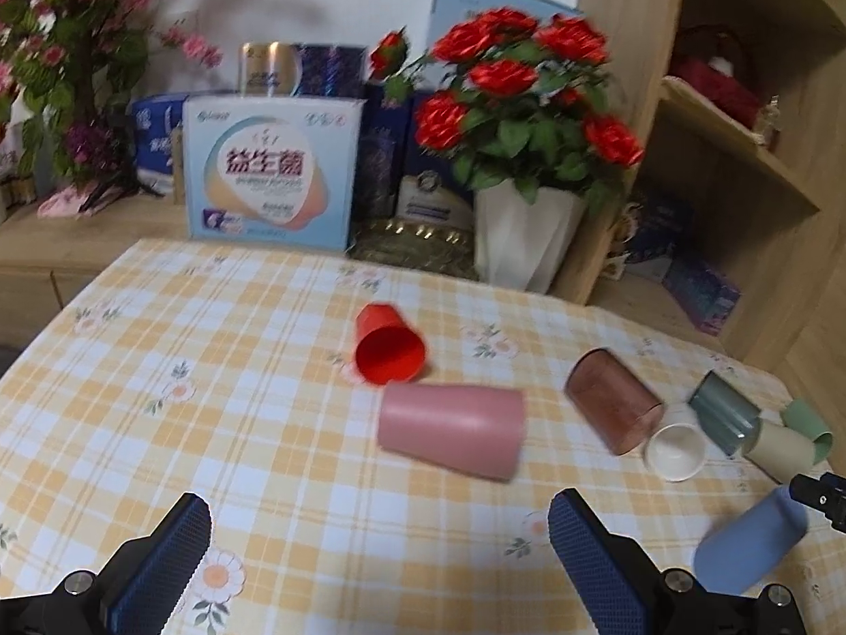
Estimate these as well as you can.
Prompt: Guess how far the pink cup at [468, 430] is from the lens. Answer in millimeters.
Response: 291

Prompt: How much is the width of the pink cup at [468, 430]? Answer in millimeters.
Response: 63

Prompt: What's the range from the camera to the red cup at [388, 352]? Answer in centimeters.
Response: 39.7

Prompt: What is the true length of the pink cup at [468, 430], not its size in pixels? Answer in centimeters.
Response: 10.6

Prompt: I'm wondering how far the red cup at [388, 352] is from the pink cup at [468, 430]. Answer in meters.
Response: 0.133

